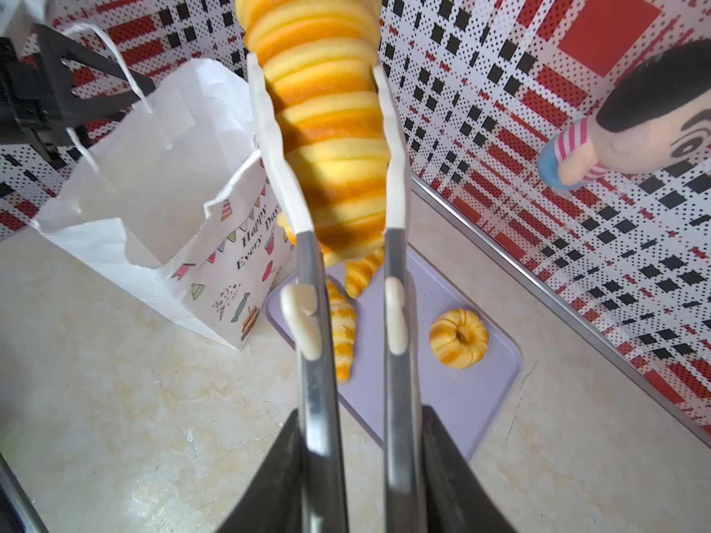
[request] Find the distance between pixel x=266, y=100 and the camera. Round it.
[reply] Roughly 12 cm
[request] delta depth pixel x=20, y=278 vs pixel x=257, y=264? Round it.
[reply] Roughly 7 cm
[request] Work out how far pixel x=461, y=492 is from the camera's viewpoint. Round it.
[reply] Roughly 6 cm
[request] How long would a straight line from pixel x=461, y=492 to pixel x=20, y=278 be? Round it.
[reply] Roughly 65 cm
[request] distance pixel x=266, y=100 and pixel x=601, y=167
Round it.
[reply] Roughly 38 cm
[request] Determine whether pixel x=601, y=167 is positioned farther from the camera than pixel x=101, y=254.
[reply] Yes
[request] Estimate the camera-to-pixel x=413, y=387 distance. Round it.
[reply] Roughly 8 cm
